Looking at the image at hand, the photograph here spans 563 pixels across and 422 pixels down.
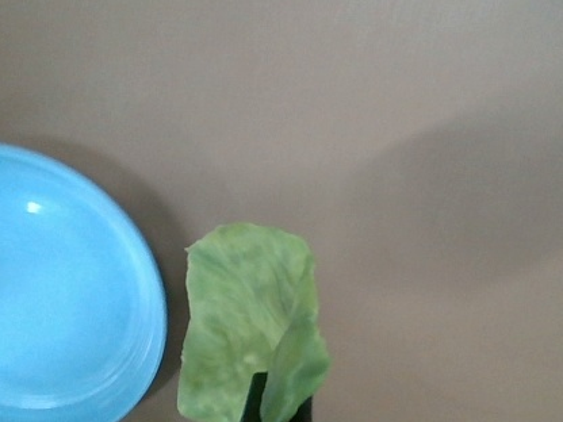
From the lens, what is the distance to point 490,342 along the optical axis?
1.096 ft

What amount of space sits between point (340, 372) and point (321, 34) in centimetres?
21.4

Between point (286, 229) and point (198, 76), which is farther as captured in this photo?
point (286, 229)

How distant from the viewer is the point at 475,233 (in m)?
0.31

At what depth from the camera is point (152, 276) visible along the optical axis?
0.31 meters

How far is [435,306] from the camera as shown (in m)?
0.33

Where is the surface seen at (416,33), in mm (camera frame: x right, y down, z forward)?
(74, -98, 283)

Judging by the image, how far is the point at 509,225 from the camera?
1.019ft

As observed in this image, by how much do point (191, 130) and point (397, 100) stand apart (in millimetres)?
119

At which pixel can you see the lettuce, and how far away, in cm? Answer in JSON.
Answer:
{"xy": [249, 334], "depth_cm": 15.0}

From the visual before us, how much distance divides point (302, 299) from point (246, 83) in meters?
0.18

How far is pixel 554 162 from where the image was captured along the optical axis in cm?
29.8

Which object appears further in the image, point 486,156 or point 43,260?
point 43,260

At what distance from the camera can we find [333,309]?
33.4cm

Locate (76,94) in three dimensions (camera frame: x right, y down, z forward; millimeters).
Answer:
(-116, -67, 305)

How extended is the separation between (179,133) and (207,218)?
53mm

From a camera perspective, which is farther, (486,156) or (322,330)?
(322,330)

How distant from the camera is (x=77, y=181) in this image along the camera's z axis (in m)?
0.29
